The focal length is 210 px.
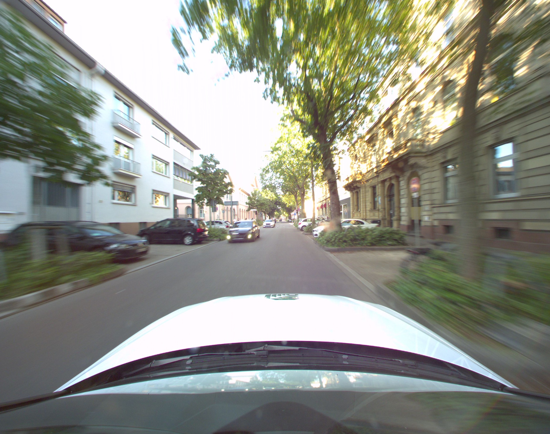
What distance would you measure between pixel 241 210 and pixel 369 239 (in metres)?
49.2

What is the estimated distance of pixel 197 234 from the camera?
1251cm

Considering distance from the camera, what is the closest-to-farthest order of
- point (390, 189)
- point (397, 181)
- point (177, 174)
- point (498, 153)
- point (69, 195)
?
point (498, 153)
point (69, 195)
point (397, 181)
point (390, 189)
point (177, 174)

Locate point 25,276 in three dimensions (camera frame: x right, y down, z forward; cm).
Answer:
(-578, 137, 469)

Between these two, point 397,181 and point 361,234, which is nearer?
point 361,234

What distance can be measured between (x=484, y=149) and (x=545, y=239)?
13.0 feet

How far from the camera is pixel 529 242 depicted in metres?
6.91

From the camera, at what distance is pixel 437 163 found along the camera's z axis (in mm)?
11074

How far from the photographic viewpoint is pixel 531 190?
270 inches

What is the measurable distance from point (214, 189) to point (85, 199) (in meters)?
7.54

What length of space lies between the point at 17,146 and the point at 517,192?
1475cm

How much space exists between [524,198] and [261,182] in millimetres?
27156

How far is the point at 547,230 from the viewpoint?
648 cm

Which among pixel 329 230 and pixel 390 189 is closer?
pixel 329 230

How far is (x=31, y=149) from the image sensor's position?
4.94 m

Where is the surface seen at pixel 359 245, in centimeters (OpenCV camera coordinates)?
(361, 131, 925)

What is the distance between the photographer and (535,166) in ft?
22.2

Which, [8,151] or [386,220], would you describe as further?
[386,220]

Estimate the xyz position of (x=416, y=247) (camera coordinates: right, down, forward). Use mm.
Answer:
(2617, 603, 3909)

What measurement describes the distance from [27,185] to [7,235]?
2.25 meters

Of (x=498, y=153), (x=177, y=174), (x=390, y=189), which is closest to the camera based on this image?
(x=498, y=153)

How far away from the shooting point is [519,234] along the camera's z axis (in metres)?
7.20

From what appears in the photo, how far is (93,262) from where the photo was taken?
548 centimetres
